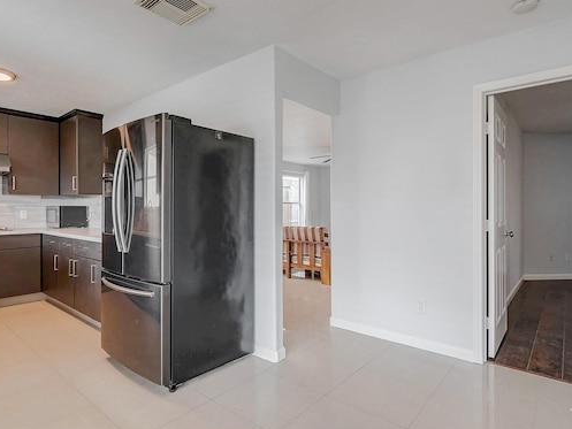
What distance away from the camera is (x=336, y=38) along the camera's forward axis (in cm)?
262

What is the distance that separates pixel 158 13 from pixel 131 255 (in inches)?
63.9

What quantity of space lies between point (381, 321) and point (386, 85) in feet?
7.04

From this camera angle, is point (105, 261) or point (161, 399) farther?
point (105, 261)

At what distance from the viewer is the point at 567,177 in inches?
235

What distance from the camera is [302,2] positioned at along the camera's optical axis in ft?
7.07

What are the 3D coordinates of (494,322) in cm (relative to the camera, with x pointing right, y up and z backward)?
(166, -86, -289)

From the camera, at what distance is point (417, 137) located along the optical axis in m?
3.04

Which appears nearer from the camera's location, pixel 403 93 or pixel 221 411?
pixel 221 411

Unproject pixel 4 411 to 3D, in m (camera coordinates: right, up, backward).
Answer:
(-1.65, -1.15, -2.07)

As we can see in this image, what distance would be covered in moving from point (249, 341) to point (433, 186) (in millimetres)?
1963

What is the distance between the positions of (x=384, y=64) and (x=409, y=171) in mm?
967

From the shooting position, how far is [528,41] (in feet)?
8.25

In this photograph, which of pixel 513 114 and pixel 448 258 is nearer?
pixel 448 258

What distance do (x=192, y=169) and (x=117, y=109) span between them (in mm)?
2672

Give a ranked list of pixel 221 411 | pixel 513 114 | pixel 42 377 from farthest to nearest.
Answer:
pixel 513 114, pixel 42 377, pixel 221 411

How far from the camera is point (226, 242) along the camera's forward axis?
2676 mm

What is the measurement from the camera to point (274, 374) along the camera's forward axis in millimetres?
2551

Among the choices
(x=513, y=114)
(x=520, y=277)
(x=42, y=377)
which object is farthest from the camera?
(x=520, y=277)

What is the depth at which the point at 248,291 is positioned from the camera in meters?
2.84

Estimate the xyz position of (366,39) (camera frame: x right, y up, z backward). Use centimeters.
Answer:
(60, 131, -264)

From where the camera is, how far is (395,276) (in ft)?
10.5

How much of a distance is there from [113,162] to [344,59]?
204 centimetres
